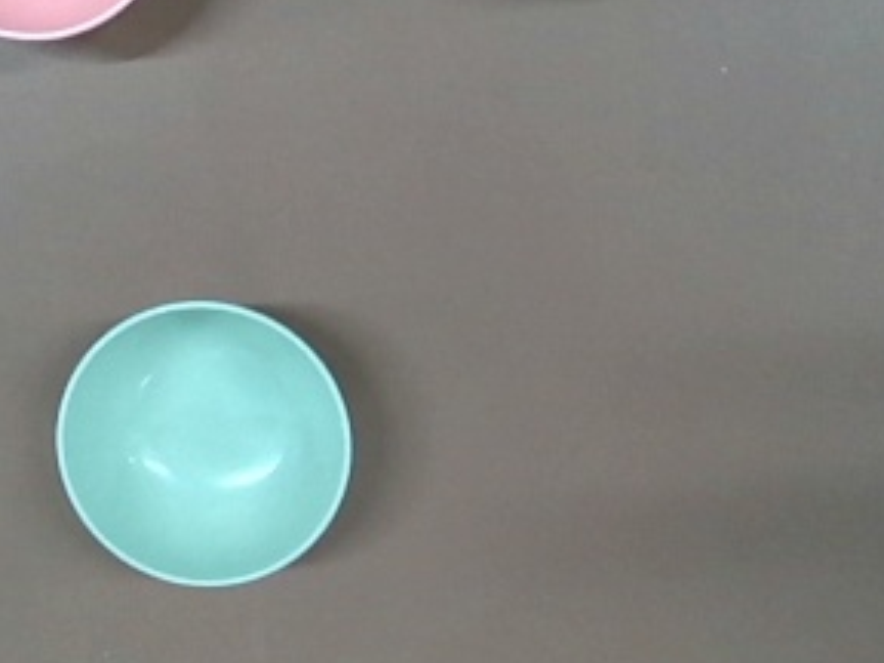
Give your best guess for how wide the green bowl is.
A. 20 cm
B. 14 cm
B
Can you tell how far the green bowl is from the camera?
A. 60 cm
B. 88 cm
A
